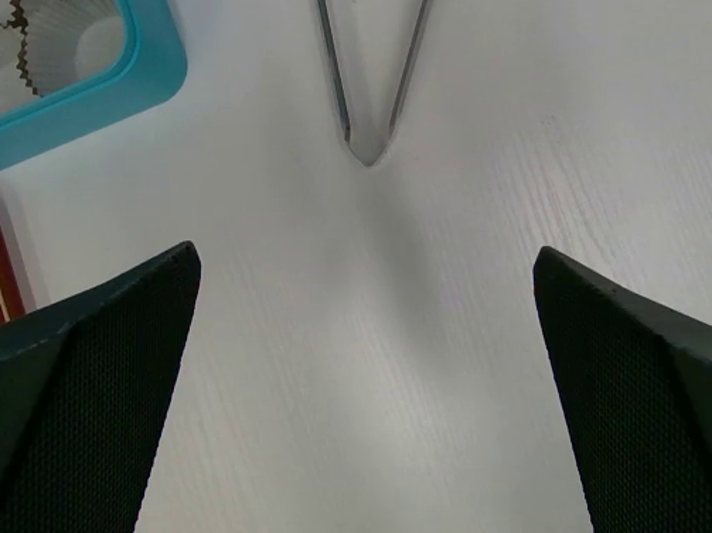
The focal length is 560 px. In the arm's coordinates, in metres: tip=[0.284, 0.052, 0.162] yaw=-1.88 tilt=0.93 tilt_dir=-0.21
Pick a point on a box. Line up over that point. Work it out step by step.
Box: at (104, 105)
Going straight down, the gripper lands at: (406, 241)
Gap right in the picture ≈ -0.153 m
Gap up in the picture ≈ 0.069 m
Picture right, in the arm's axes = (cos(yaw), sin(yaw)) = (cos(-1.88), sin(-1.88)) = (-0.304, -0.953)
Picture up, in the arm's axes = (-sin(yaw), cos(yaw)) = (0.953, -0.304)
Move = gap right × picture right + gap up × picture up = -0.153 × (-0.304, -0.953) + 0.069 × (0.953, -0.304) = (0.112, 0.125) m
New position = tip + move = (0.284, 0.052) + (0.112, 0.125) = (0.396, 0.177) m
Distance to move = √(0.112² + 0.125²) = 0.168 m
Already lined up (within 0.02 m)? 0.168 ≥ 0.02, so no
